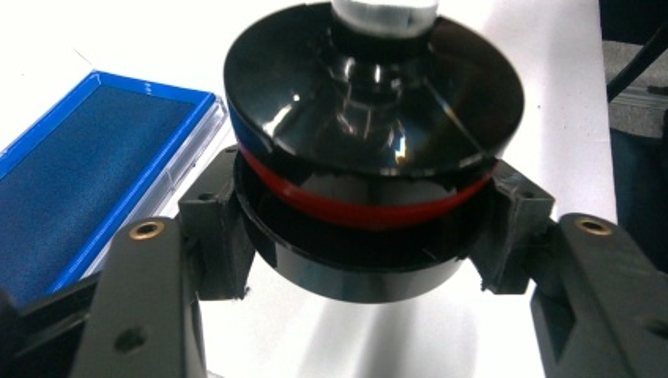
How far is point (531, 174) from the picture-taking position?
0.510ft

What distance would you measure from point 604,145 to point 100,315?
0.201 meters

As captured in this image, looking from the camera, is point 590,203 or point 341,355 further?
point 590,203

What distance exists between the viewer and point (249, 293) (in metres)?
0.136

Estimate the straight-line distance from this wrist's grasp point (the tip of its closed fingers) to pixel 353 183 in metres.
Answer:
0.057

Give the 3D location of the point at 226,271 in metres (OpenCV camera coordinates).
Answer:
(-0.024, 0.019, 0.077)

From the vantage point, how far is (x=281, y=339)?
0.125 metres

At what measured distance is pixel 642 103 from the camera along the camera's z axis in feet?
3.098

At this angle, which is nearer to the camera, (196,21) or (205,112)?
(205,112)

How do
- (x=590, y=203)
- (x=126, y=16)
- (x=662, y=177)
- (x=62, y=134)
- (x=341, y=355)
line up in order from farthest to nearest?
(x=126, y=16) → (x=662, y=177) → (x=62, y=134) → (x=590, y=203) → (x=341, y=355)

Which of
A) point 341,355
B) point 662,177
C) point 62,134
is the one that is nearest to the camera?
point 341,355

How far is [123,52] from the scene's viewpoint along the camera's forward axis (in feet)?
0.779

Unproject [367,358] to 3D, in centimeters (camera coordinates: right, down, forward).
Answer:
(1.2, 5.9, 12.0)

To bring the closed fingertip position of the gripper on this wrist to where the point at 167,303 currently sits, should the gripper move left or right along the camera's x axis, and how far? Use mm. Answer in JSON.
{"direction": "left", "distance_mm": 30}

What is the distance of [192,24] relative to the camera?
0.251 meters

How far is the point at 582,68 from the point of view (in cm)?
19.1

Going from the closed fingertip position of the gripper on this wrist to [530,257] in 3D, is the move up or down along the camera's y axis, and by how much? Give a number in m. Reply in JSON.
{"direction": "down", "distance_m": 0.019}

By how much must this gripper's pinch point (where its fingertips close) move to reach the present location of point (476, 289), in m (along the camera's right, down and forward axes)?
(0.049, 0.043, 0.022)

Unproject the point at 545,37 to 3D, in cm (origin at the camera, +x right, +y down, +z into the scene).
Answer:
(13.1, -9.4, 20.9)

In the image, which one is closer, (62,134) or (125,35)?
(62,134)

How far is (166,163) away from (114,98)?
6.3 centimetres

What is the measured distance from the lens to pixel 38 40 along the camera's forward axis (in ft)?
0.844

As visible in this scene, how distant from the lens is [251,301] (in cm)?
13.4

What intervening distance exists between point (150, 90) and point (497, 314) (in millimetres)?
200

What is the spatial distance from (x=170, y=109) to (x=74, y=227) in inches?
2.86

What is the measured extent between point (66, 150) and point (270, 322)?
0.445 feet

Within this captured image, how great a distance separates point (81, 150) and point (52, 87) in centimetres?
9.3
